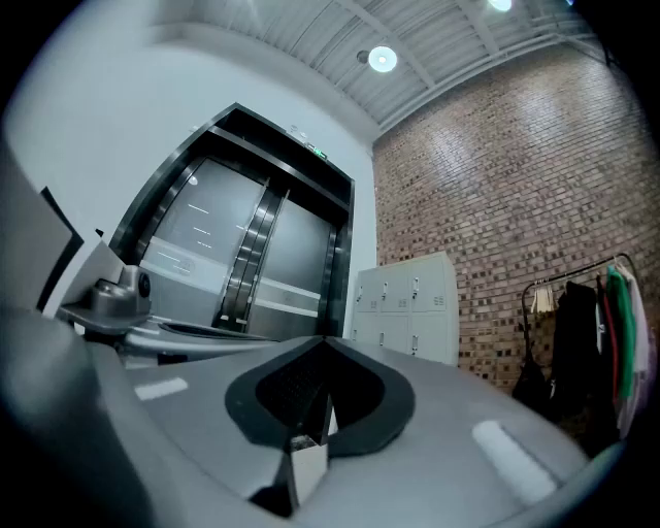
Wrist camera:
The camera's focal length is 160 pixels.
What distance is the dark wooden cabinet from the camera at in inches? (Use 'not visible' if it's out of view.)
not visible

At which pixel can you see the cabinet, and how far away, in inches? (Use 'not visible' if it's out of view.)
407,304, 45.2 in

